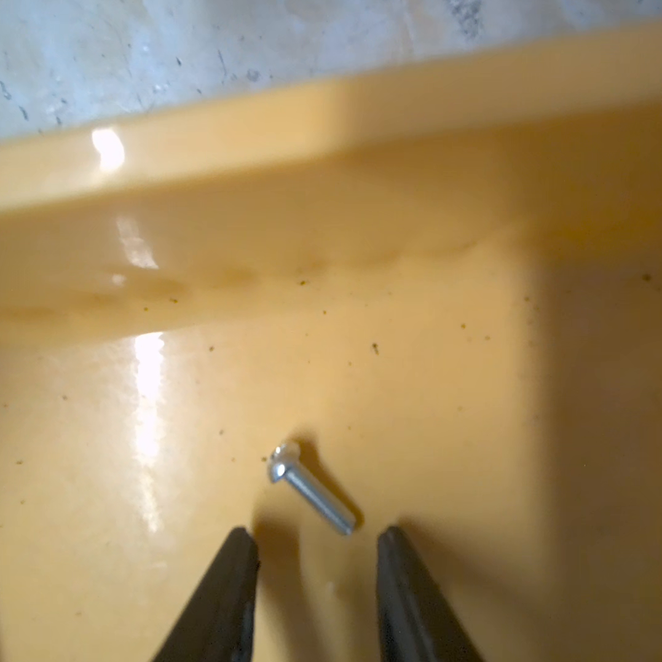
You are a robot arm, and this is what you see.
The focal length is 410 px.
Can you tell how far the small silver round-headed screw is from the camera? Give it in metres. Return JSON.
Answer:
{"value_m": 0.095}
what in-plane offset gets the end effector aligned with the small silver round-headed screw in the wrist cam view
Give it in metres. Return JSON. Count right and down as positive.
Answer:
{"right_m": 0.004, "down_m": -0.012}
